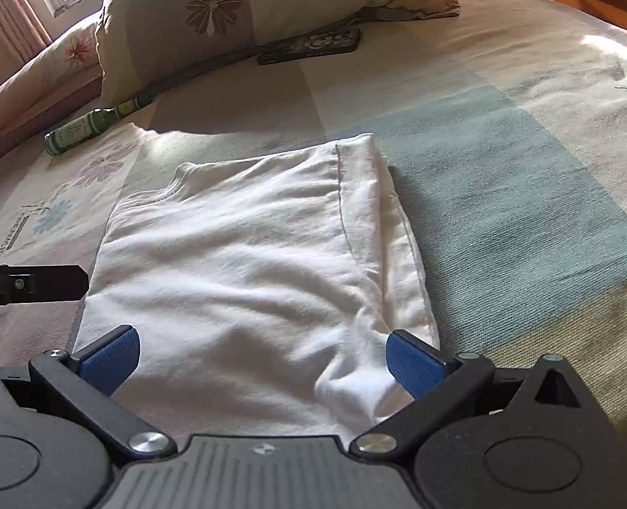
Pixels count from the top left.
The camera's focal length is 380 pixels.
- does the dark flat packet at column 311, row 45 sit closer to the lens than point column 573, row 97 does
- no
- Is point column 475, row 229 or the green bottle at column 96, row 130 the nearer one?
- point column 475, row 229
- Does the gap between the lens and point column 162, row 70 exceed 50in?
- no
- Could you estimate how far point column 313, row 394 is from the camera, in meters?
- 0.171m
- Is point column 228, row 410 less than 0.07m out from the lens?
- no
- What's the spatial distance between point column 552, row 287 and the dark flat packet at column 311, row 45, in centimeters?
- 50.1cm
